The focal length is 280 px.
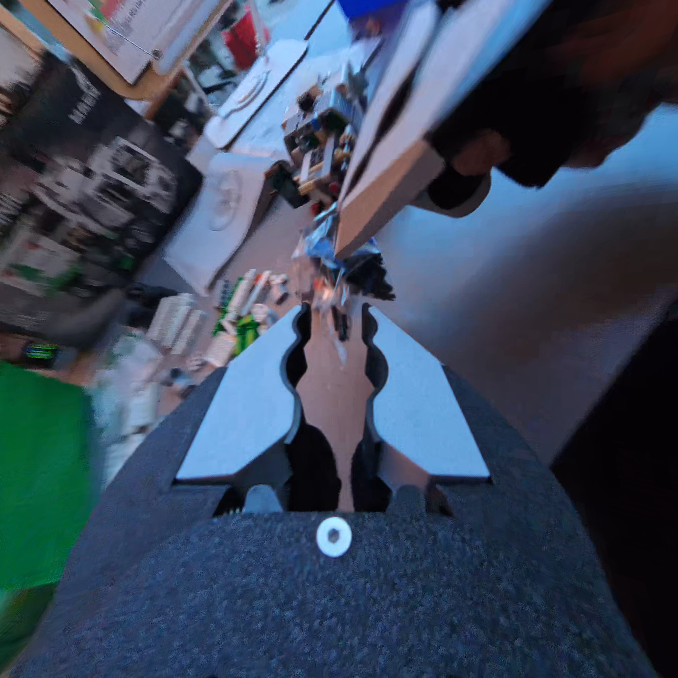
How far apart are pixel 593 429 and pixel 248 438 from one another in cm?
15.2

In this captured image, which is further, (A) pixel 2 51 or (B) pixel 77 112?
(A) pixel 2 51

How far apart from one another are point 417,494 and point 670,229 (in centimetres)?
19.0

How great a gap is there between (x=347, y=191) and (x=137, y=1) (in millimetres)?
505

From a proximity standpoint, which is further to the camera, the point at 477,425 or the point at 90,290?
the point at 90,290

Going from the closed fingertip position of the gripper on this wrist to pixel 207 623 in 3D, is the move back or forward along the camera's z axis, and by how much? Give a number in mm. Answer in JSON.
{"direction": "back", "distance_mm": 112}

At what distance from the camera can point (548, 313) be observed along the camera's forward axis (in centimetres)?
15.5

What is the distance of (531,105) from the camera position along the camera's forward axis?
0.09 metres

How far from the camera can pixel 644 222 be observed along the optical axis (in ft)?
0.48

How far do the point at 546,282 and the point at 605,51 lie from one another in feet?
0.32

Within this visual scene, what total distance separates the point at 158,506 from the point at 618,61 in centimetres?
18.3

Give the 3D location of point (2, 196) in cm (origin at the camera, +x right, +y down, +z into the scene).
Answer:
(-41.4, -17.6, 35.0)

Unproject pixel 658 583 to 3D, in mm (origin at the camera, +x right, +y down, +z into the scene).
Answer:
(117, 89, 104)

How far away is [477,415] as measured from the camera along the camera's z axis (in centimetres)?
7.8

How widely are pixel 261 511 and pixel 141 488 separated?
2.7 cm

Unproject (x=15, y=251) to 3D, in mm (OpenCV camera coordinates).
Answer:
(-421, -114, 370)

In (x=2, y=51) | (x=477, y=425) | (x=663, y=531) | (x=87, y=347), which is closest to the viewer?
(x=477, y=425)

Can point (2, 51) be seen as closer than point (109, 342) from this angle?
No

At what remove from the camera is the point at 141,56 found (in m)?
0.38

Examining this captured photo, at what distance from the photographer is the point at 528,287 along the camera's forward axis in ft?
0.54

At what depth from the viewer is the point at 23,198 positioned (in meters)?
0.36

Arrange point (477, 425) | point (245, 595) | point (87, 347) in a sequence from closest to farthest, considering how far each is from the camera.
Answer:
point (245, 595), point (477, 425), point (87, 347)

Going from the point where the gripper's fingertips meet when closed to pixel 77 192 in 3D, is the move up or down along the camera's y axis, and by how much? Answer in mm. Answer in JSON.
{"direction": "up", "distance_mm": 189}

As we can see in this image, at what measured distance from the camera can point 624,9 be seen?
86 millimetres

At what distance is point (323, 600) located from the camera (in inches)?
1.68

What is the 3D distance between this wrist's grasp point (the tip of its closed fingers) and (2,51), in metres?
7.37

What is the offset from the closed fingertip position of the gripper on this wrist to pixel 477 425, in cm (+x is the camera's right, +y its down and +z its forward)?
(3.7, 3.7, -7.8)
